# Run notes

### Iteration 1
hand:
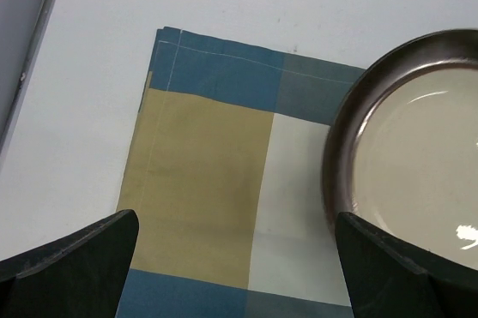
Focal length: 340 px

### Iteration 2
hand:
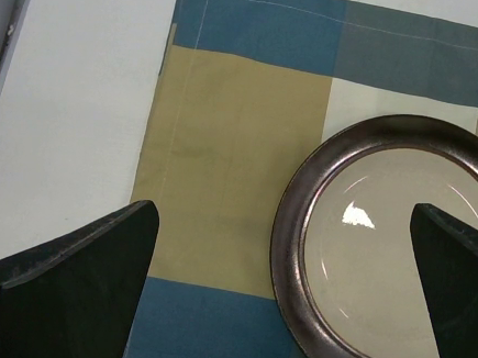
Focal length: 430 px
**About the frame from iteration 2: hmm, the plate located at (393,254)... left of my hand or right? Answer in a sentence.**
I'd say right.

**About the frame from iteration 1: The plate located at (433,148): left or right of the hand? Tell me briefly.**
My answer: right.

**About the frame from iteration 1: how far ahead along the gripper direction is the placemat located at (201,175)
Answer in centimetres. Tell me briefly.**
Approx. 14.8 centimetres.

